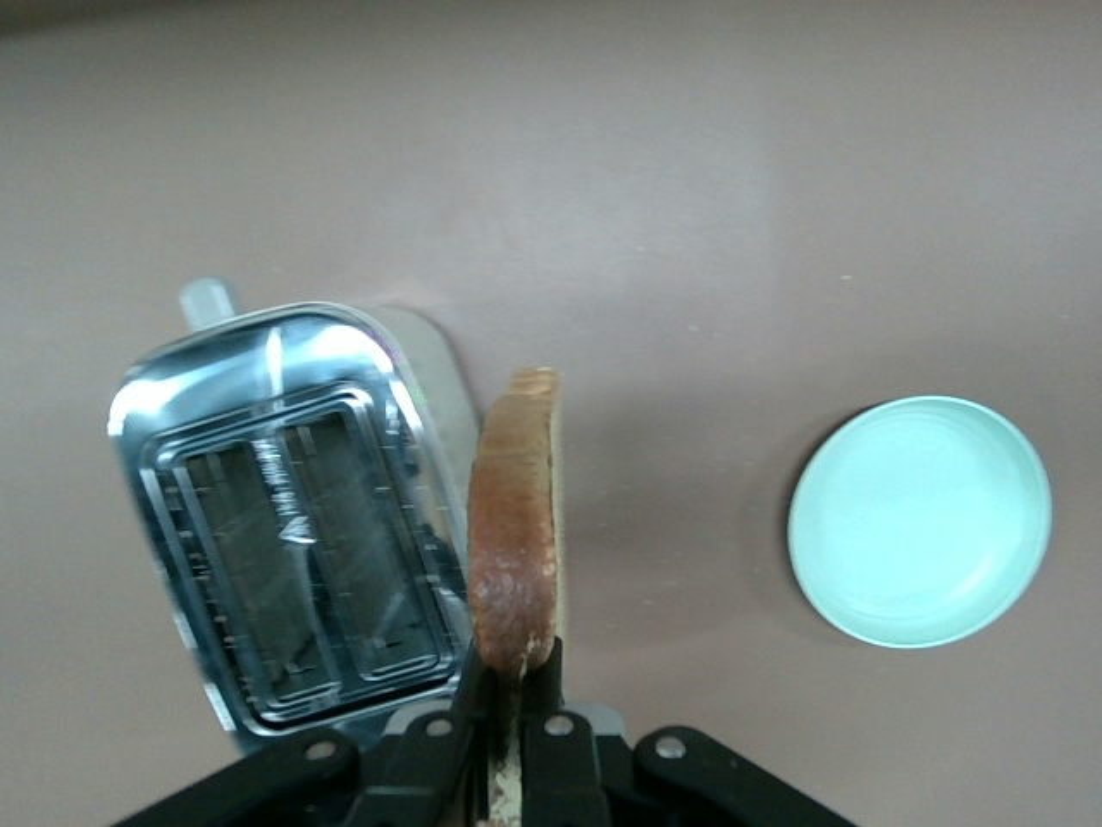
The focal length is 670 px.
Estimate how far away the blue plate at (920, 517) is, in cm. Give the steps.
Real size ≈ 20.0 cm
Edge pixels: (789, 522), (1049, 522)
Size in pixels = 1049 - 789 = 260 px
Depth = focal length · real size / size in pixels = 670 · 20.0 / 260 = 51.5 cm
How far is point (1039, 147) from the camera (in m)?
0.49
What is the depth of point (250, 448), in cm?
32.5
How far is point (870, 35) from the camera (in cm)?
47.6
